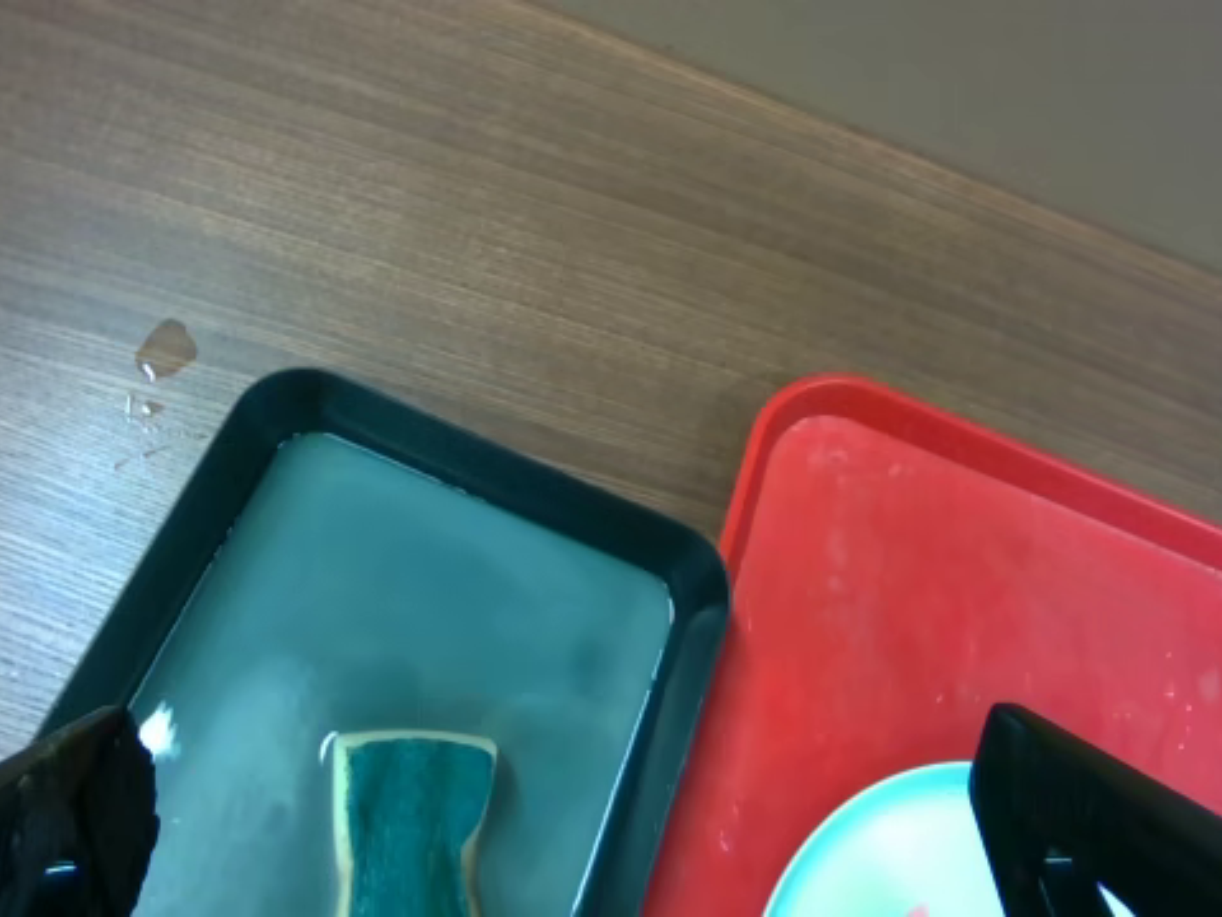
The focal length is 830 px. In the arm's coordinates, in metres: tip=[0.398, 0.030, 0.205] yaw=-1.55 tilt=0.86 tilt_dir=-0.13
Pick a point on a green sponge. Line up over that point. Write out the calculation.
Green sponge: pixel (413, 775)
Where the gripper would land: (458, 784)
Gap right in the picture ≈ -0.014 m
Gap up in the picture ≈ 0.002 m
Picture right, in the arm's axes = (cos(yaw), sin(yaw)) = (cos(-1.55), sin(-1.55)) = (0.021, -1.000)
Picture up, in the arm's axes = (-sin(yaw), cos(yaw)) = (1.000, 0.021)
Move = gap right × picture right + gap up × picture up = -0.014 × (0.021, -1.000) + 0.002 × (1.000, 0.021) = (0.002, 0.014) m
Goal = tip + move = (0.398, 0.030) + (0.002, 0.014) = (0.400, 0.044) m
Length of the move = √(0.002² + 0.014²) = 0.014 m
Lined up before moving (within 0.02 m)? 0.014 < 0.02, so yes
